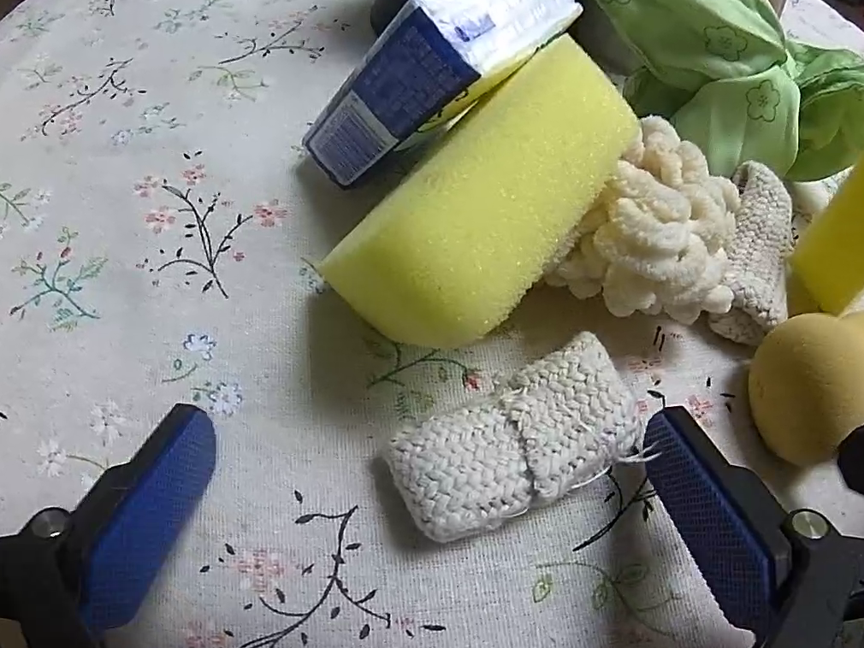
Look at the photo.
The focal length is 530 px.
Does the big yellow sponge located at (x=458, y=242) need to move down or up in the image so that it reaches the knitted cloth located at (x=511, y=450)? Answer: Down
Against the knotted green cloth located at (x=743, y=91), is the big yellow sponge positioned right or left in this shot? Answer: Left
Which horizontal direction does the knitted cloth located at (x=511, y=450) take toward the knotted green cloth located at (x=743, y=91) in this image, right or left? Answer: Right
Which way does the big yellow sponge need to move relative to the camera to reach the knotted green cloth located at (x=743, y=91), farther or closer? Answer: Farther
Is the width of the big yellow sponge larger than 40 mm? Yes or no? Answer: No
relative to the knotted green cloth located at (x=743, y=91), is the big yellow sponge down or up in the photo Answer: Down
